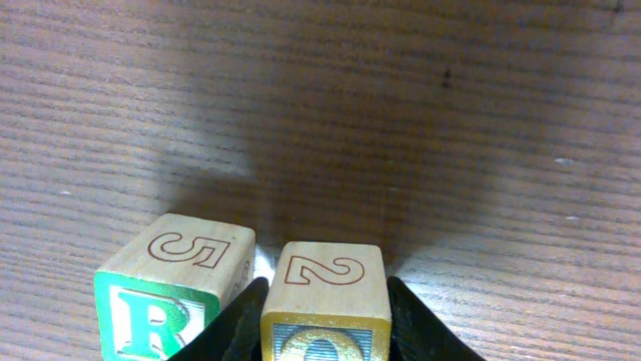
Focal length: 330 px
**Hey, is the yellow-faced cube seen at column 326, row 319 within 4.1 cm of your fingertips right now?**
Yep.

